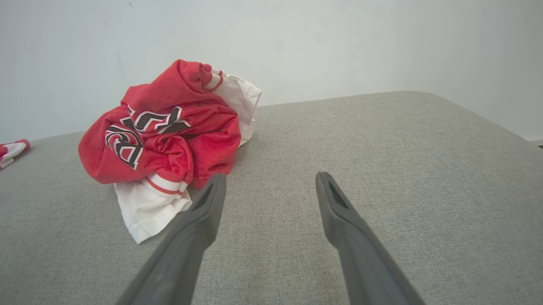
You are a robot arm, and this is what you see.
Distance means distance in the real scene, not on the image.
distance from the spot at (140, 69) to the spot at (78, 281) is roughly 62.0 centimeters
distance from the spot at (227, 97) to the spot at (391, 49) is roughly 56.6 centimeters
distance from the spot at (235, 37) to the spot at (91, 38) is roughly 39.4 centimeters
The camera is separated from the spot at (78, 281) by 18.6 centimeters.
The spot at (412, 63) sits 62.9 centimeters from the camera.
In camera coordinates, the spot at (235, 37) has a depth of 61.5 centimeters.
